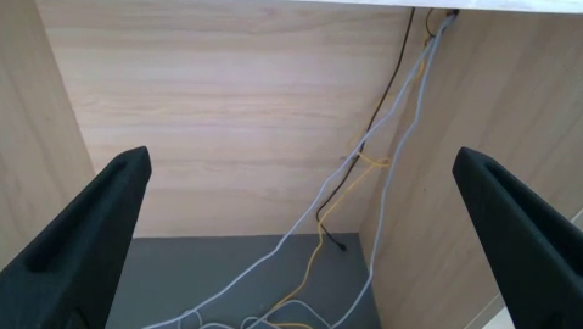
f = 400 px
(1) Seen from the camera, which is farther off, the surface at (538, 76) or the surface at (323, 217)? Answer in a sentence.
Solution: Between the surface at (538, 76) and the surface at (323, 217), the greater distance from the camera belongs to the surface at (323, 217).
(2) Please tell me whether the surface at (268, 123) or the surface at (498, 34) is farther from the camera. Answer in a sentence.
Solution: Between the surface at (268, 123) and the surface at (498, 34), the object deeper in the scene is the surface at (268, 123).
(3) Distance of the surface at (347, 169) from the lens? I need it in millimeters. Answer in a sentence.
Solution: The camera is separated from the surface at (347, 169) by 1044 mm.
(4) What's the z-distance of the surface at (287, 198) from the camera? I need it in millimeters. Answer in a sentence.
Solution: Measured from the camera, the surface at (287, 198) is 1102 mm away.
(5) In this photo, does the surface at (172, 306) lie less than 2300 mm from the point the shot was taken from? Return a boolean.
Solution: true
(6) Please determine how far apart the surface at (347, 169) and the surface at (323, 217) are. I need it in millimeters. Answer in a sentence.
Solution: Measured point to point, the surface at (347, 169) and the surface at (323, 217) are 192 mm apart.
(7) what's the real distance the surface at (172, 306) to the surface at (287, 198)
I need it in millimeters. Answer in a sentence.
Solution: The distance of the surface at (172, 306) from the surface at (287, 198) is about 406 mm.
